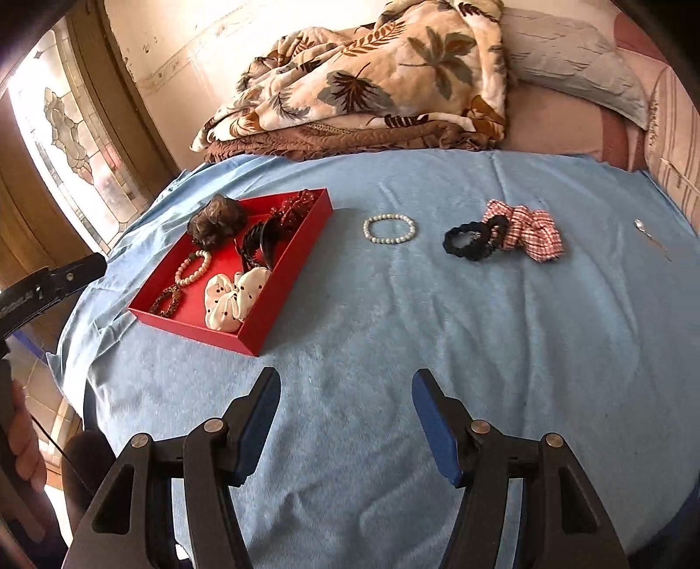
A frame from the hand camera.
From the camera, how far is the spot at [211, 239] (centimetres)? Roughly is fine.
35cm
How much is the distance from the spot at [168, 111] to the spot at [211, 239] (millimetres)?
1112mm
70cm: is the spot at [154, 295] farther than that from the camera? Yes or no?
no
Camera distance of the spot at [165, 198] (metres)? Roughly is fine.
0.60m
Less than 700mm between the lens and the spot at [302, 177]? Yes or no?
yes
